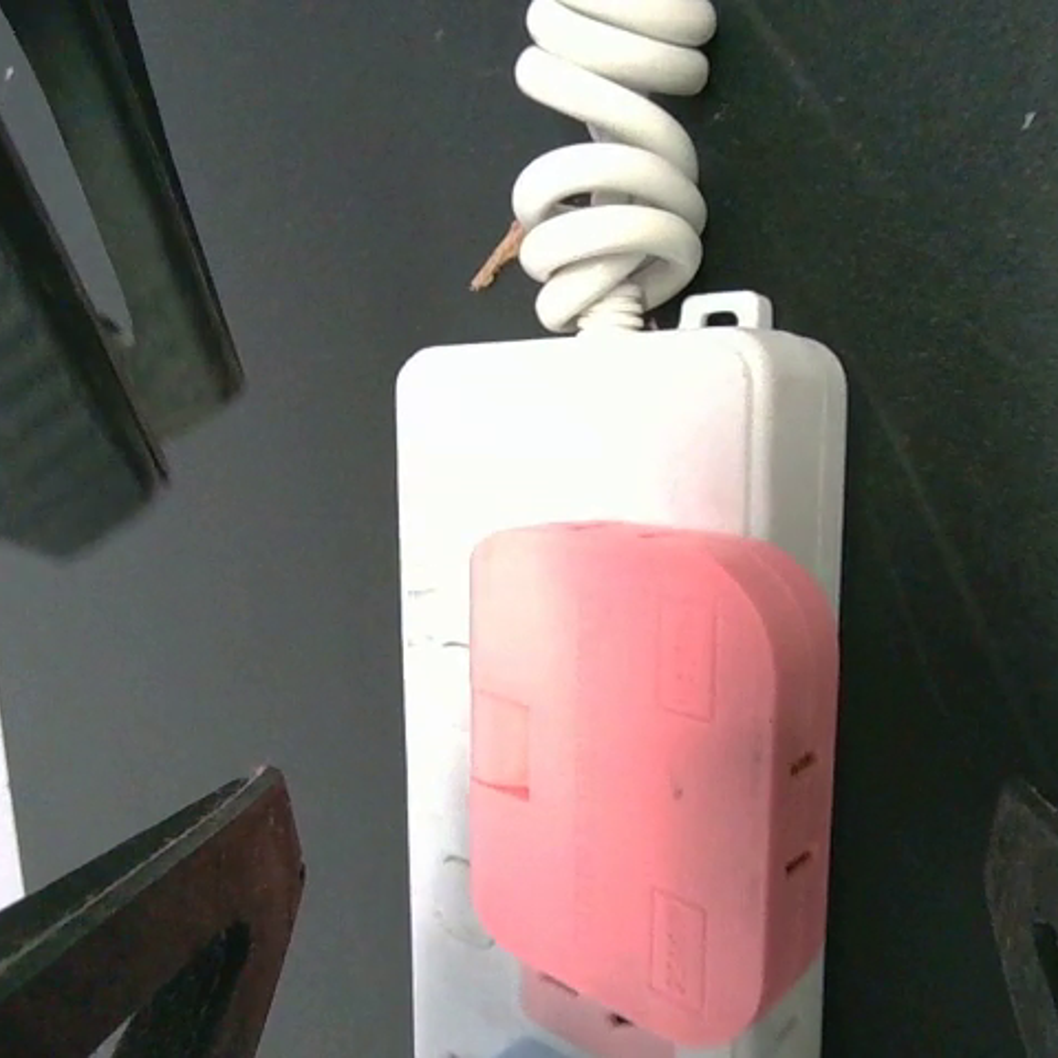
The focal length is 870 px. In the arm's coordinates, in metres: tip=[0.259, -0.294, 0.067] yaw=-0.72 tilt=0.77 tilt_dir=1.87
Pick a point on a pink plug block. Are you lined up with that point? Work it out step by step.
Pink plug block: at (653, 666)
Going straight down, the gripper lands at: (701, 806)
Gap right in the image ≈ -0.007 m
Gap up in the image ≈ 0.016 m
Image right, in the arm's axes = (cos(yaw), sin(yaw)) = (cos(-0.72), sin(-0.72)) = (0.752, -0.659)
Image up, in the arm's axes = (-sin(yaw), cos(yaw)) = (0.659, 0.752)
Move = gap right × image right + gap up × image up = -0.007 × (0.752, -0.659) + 0.016 × (0.659, 0.752) = (0.005, 0.017) m
Goal = tip + move = (0.259, -0.294) + (0.005, 0.017) = (0.264, -0.277) m
Length of the move = √(0.005² + 0.017²) = 0.018 m
Lined up (within 0.02 m)? 0.018 < 0.02, so yes
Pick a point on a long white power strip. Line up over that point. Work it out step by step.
Long white power strip: at (693, 428)
Going straight down, the gripper lands at: (701, 806)
Gap right in the image ≈ -0.014 m
Gap up in the image ≈ 0.046 m
Image right, in the arm's axes = (cos(yaw), sin(yaw)) = (cos(-0.72), sin(-0.72)) = (0.752, -0.659)
Image up, in the arm's axes = (-sin(yaw), cos(yaw)) = (0.659, 0.752)
Move = gap right × image right + gap up × image up = -0.014 × (0.752, -0.659) + 0.046 × (0.659, 0.752) = (0.020, 0.044) m
Goal = tip + move = (0.259, -0.294) + (0.020, 0.044) = (0.279, -0.250) m
Length of the move = √(0.020² + 0.044²) = 0.048 m
Already lined up (within 0.02 m)? 0.048 ≥ 0.02, so no
